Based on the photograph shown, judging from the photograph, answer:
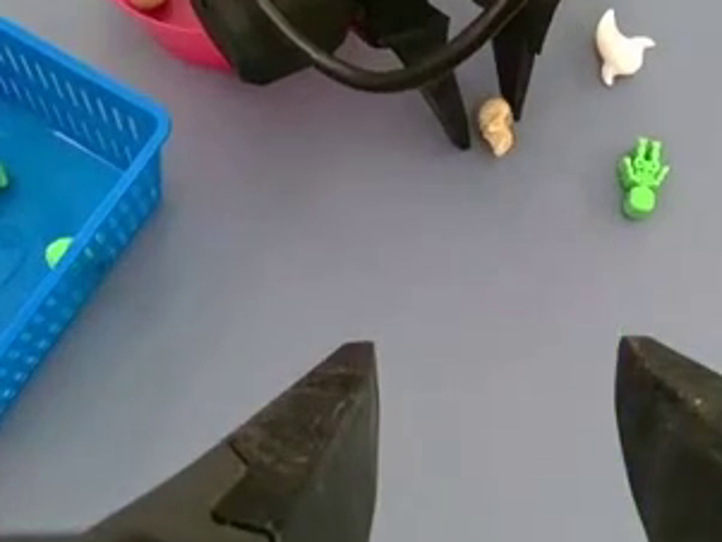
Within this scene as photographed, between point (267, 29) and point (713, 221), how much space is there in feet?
0.674

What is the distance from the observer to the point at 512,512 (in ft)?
0.963

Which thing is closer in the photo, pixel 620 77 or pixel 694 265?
pixel 694 265

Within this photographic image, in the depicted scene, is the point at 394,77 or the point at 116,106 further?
the point at 116,106

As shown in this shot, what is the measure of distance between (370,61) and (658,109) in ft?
0.433

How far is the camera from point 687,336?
12.31 inches

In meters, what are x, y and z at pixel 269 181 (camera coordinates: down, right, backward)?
(-0.038, -0.038, -0.334)

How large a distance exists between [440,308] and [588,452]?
0.081 meters

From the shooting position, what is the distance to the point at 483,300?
318 mm

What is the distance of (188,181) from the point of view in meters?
0.334

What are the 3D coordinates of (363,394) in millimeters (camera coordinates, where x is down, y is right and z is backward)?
(14, 0, -90)

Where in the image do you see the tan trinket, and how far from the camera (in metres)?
(497, 123), 0.327 metres

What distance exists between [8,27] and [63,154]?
0.196 feet

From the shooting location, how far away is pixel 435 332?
0.314 metres

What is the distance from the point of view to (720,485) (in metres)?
0.073

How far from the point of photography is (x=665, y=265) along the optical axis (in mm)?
322

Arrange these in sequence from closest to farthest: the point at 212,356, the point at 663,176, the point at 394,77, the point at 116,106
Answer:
1. the point at 394,77
2. the point at 116,106
3. the point at 212,356
4. the point at 663,176

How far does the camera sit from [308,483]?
0.069m
